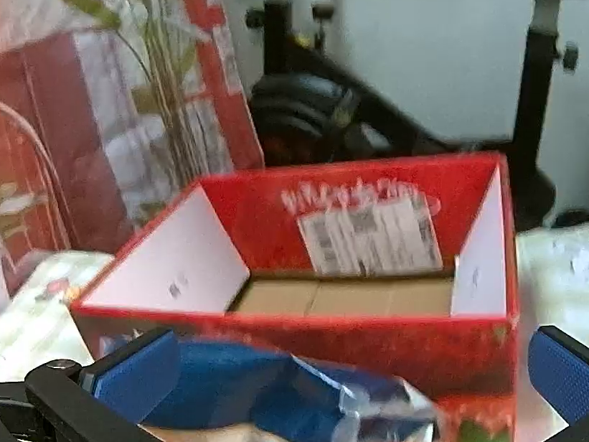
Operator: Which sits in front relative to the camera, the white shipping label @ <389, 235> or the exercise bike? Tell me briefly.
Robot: Going with the white shipping label.
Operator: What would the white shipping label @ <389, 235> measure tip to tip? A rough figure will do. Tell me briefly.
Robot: Roughly 5in at its longest.
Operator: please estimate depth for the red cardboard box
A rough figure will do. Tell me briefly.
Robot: 22in, roughly.
